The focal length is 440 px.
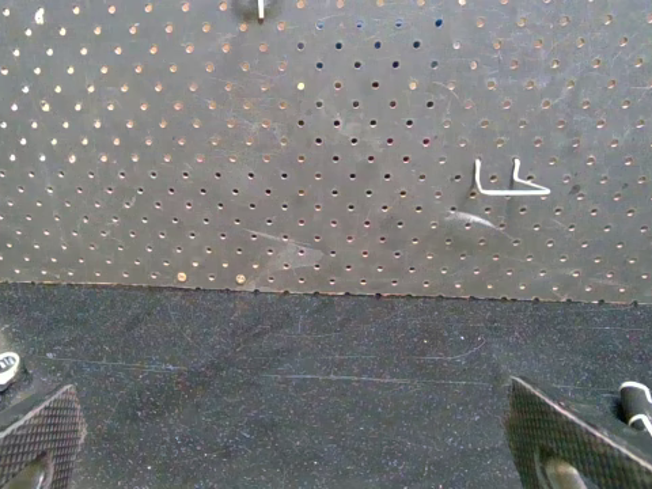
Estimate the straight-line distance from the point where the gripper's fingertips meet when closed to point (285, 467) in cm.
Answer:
16.9

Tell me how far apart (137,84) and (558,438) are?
322mm

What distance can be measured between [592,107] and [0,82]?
423 mm

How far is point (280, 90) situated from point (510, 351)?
0.25 meters

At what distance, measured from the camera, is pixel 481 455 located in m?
0.25

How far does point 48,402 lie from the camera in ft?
0.26

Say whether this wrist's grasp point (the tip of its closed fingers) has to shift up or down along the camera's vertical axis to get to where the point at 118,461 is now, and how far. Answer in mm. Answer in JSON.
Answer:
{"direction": "down", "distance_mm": 86}

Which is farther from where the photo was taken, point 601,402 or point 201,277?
point 201,277

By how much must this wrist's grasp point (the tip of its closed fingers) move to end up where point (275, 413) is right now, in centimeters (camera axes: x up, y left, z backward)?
(-6.9, 2.3, -17.4)

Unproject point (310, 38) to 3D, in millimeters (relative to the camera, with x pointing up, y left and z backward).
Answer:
(138, 11, -295)

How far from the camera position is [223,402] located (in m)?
0.28

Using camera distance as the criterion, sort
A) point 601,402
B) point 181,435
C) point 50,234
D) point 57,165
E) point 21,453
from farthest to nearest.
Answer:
point 50,234
point 57,165
point 601,402
point 181,435
point 21,453

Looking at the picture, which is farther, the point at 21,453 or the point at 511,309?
the point at 511,309

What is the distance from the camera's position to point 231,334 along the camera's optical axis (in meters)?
0.33

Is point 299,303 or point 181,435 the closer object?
point 181,435

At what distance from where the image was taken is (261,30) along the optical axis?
29.2 cm

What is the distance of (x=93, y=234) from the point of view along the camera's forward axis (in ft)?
1.17

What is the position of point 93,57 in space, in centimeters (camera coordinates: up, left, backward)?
(13.4, 16.6, -29.8)

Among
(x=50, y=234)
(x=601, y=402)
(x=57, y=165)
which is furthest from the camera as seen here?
(x=50, y=234)

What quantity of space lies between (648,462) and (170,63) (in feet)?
1.06

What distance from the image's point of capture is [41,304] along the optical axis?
350 mm

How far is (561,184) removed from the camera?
0.34 meters

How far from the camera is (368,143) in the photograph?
32.4 centimetres

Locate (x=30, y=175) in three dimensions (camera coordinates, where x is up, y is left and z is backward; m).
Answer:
(0.056, 0.241, -0.335)

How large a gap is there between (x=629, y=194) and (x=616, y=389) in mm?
139

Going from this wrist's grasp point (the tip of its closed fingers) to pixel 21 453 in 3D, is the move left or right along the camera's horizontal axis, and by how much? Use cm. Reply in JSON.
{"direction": "left", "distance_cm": 4.4}
